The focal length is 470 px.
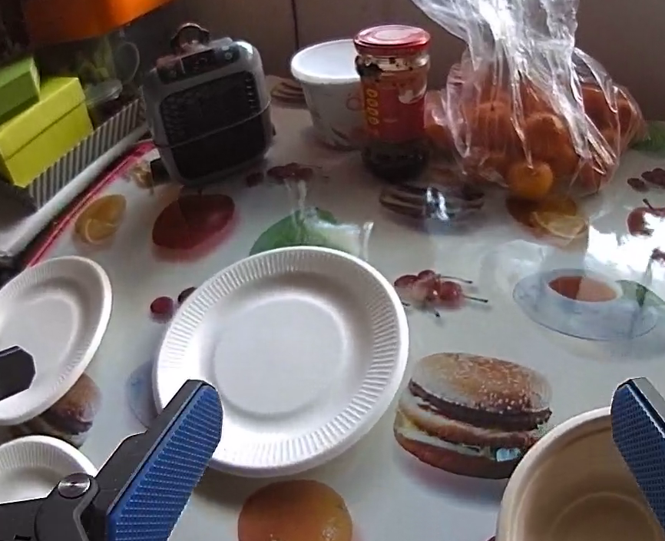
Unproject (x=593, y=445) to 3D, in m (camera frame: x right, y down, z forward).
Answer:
(0.127, 0.091, 0.200)

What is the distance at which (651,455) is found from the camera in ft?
0.25

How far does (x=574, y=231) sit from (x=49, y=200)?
0.60 metres

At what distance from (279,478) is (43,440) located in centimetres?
17.9

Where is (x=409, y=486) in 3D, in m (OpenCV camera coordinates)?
(0.039, 0.122, 0.243)

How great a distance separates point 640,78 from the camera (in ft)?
1.54

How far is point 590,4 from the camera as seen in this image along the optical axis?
1.466 feet

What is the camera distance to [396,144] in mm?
413

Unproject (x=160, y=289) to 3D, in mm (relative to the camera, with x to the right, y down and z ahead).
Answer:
(-146, 17, 380)

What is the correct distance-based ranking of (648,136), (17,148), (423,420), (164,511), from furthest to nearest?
(17,148), (648,136), (423,420), (164,511)

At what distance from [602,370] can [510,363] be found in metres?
0.06

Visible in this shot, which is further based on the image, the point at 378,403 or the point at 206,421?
the point at 378,403

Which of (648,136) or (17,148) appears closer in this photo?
(648,136)

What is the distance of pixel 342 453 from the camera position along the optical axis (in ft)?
0.87

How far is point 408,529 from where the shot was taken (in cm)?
22.6

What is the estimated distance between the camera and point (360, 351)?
0.989 feet

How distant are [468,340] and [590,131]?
0.748 feet

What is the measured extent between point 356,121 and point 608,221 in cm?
26.2

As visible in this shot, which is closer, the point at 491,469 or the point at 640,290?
the point at 491,469

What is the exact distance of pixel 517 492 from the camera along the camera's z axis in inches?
7.21

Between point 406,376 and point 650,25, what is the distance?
1.682 feet

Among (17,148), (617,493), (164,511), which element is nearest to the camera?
(164,511)

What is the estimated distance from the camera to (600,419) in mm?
198
